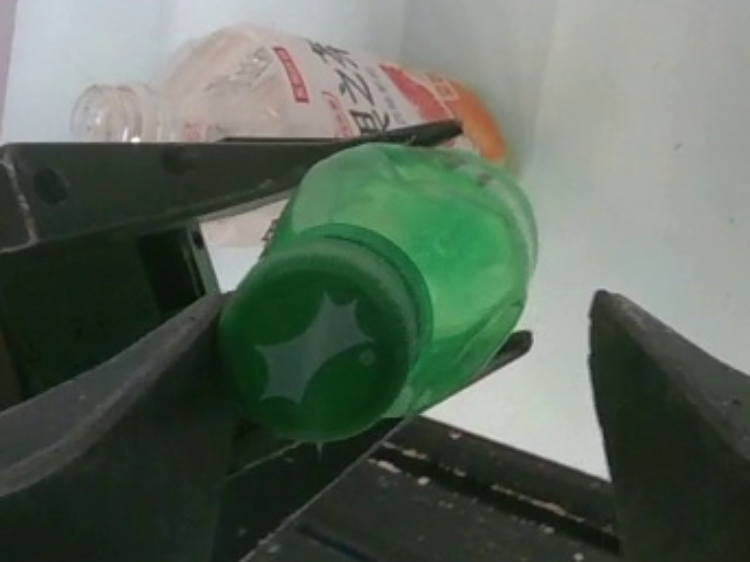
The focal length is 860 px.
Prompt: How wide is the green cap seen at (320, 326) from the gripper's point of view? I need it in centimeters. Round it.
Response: 3 cm

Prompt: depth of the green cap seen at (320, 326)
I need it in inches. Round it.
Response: 5 in

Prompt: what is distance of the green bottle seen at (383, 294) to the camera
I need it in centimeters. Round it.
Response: 12 cm

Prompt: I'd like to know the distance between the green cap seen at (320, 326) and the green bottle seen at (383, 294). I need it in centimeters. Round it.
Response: 1 cm

